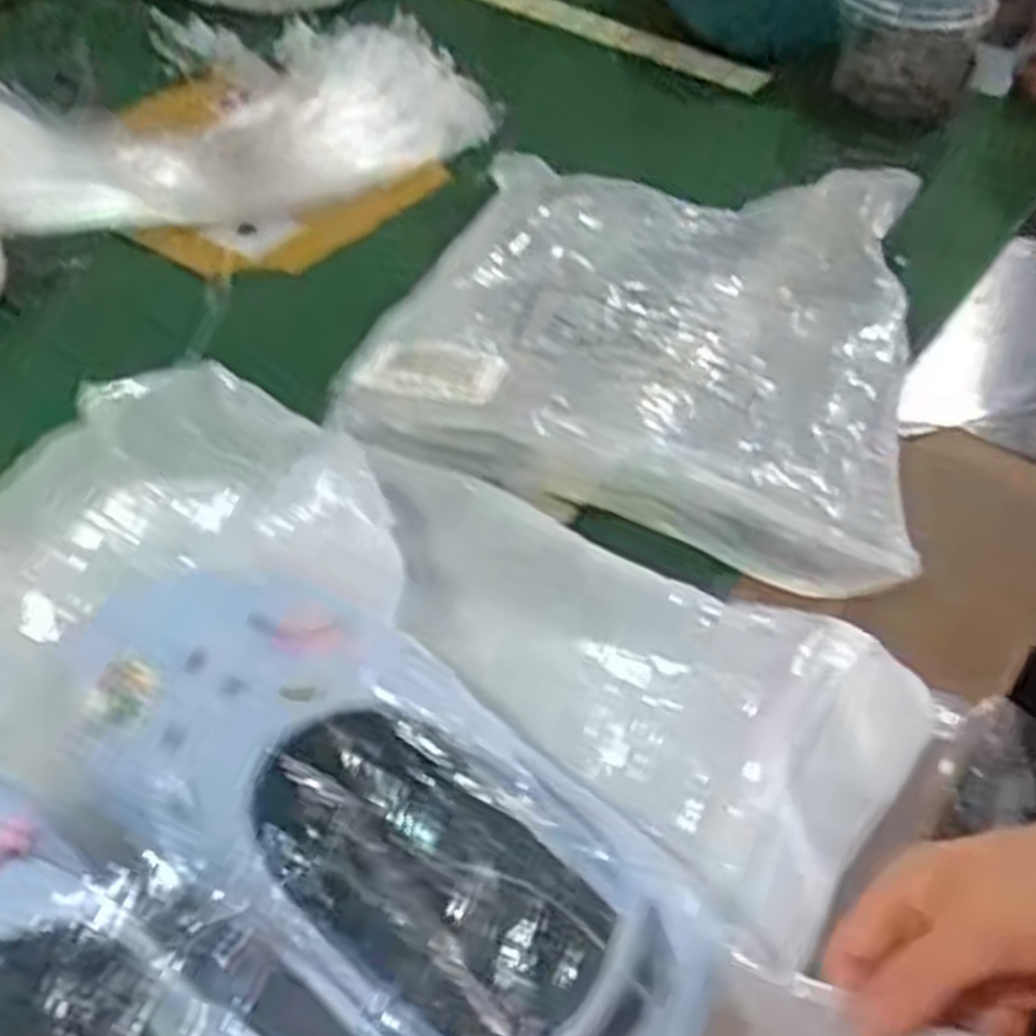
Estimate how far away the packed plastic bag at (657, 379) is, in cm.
58.4
